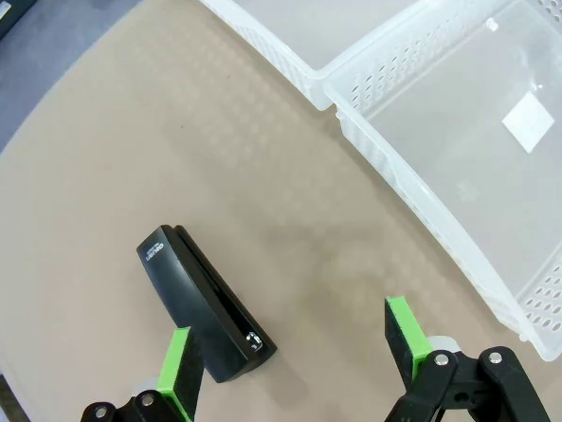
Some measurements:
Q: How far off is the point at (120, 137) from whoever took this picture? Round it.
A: Around 28 centimeters.
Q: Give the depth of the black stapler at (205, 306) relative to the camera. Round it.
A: Around 20 centimeters.
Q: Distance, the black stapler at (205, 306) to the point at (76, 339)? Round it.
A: Around 16 centimeters.
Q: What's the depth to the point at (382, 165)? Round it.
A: Around 20 centimeters.
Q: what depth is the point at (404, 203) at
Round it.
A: Around 24 centimeters.
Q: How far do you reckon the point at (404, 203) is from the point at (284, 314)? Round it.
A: Around 12 centimeters.
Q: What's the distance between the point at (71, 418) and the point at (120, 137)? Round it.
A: Around 28 centimeters.
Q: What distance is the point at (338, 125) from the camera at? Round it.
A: Around 25 centimeters.
